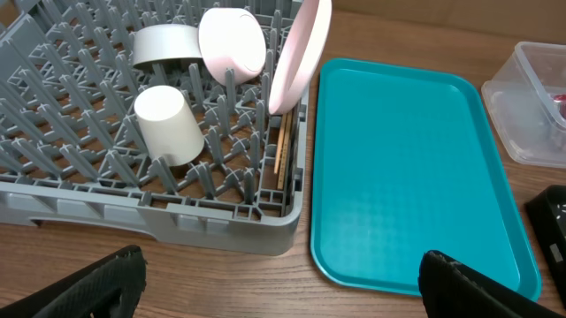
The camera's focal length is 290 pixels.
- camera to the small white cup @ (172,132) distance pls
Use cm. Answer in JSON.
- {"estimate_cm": 34.1}
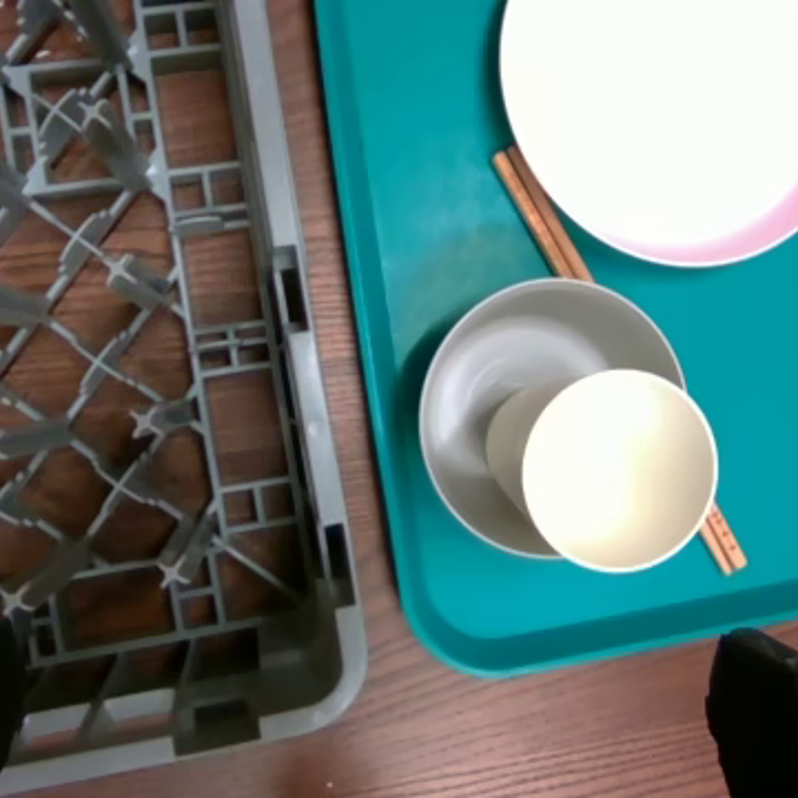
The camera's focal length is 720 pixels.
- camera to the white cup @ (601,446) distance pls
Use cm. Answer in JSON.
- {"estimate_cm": 26.8}
